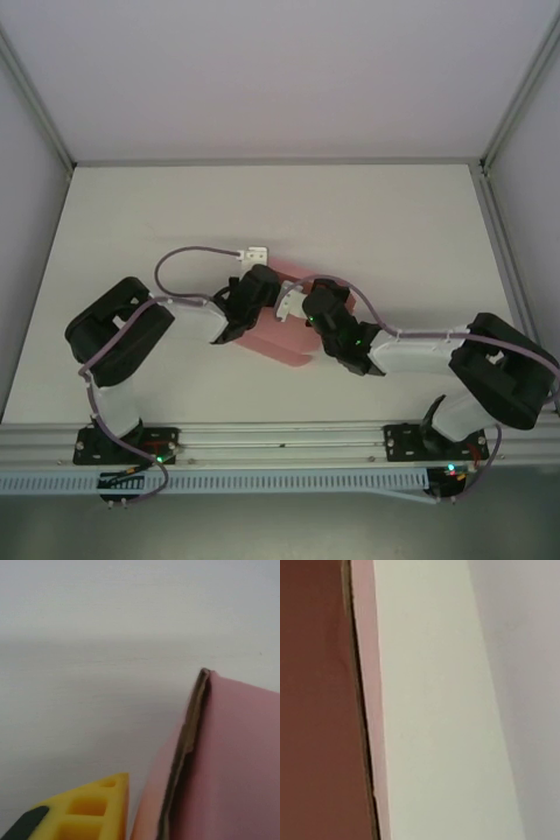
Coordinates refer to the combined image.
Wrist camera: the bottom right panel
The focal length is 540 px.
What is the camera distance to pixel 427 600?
39.4cm

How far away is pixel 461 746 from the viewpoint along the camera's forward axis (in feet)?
1.430

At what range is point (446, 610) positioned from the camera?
0.429 metres

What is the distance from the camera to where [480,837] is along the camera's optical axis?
0.461 meters

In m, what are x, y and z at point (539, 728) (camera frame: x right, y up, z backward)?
(0.119, -0.028, -0.554)

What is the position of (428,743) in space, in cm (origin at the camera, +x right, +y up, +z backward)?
(0.6, -3.0, -37.8)

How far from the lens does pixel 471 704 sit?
468 millimetres

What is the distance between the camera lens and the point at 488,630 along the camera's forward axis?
0.531 m

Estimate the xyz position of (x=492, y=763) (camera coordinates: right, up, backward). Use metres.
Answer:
(0.066, -0.058, -0.509)

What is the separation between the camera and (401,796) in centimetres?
33.4

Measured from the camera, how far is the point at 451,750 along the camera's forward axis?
416mm

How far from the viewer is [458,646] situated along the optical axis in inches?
17.56
